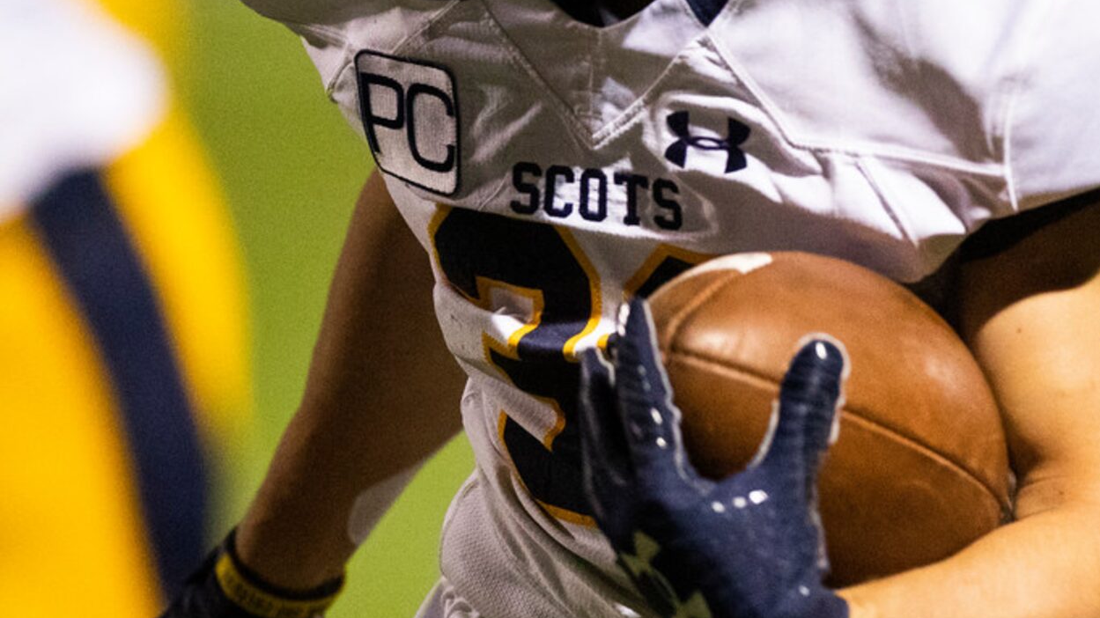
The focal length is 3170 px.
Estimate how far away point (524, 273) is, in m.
1.661
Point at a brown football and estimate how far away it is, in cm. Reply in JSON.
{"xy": [887, 418], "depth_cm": 145.3}
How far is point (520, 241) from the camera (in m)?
1.659
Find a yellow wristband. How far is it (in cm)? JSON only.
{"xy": [269, 599], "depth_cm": 193.7}
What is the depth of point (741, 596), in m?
1.369
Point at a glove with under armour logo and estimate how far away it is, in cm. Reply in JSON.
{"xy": [719, 527], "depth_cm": 137.3}
